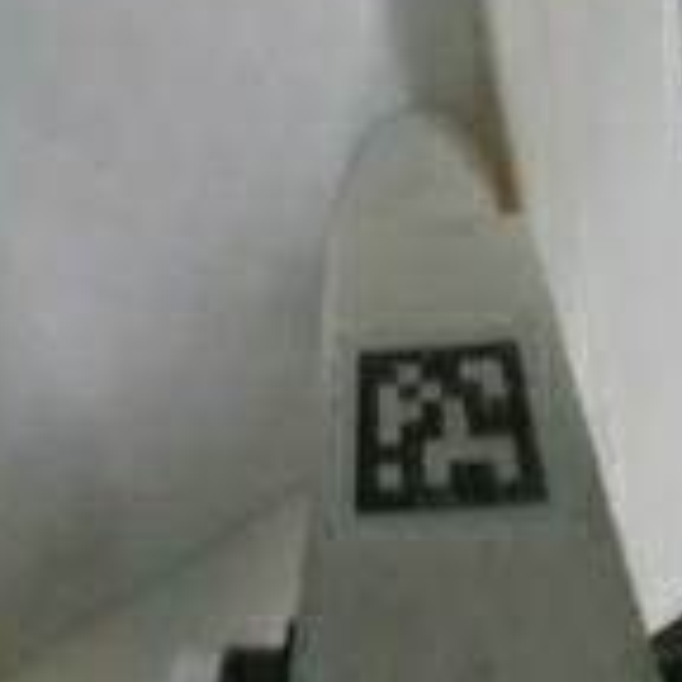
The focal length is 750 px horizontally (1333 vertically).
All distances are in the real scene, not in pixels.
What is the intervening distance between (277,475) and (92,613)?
43 millimetres

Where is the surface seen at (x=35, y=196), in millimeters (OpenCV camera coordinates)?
(-56, -15, 144)

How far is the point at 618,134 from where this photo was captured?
0.112 m

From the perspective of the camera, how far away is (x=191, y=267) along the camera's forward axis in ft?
0.484

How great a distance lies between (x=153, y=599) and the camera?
6.34 inches

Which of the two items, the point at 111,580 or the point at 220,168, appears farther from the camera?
the point at 111,580

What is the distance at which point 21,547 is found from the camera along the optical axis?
16.3cm

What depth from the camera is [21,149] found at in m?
0.142

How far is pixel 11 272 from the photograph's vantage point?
148 millimetres

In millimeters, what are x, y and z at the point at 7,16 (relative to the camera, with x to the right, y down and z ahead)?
(-58, -32, 136)

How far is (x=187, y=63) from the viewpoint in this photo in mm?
138

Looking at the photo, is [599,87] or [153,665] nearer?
[599,87]

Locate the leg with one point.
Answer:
[438, 494]

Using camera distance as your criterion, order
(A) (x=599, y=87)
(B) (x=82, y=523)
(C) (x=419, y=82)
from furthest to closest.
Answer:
1. (B) (x=82, y=523)
2. (C) (x=419, y=82)
3. (A) (x=599, y=87)

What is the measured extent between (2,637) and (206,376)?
56mm

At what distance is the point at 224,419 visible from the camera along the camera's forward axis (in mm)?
155

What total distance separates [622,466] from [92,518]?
0.106 m
